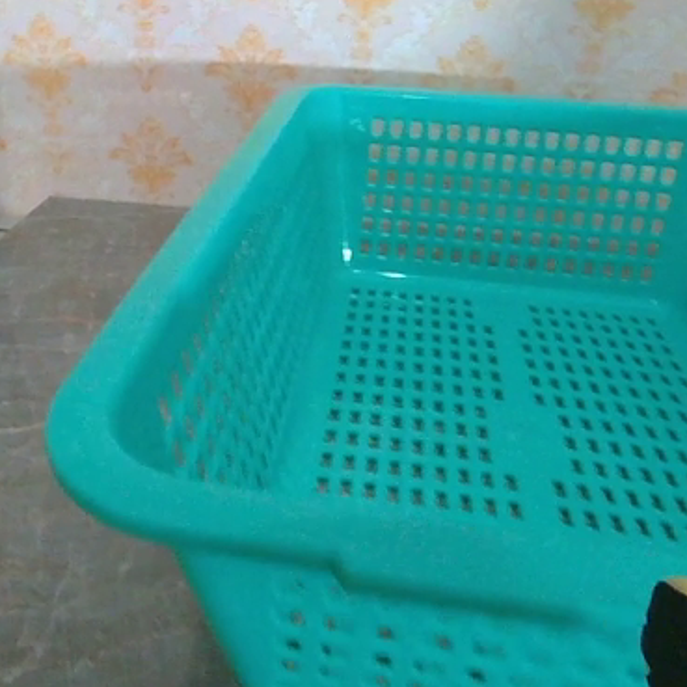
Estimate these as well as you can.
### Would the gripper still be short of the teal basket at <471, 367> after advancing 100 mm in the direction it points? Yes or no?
yes

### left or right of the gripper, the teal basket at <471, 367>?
The answer is right.

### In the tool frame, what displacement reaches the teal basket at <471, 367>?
Move 91 mm to the right, 88 mm down and 244 mm forward.

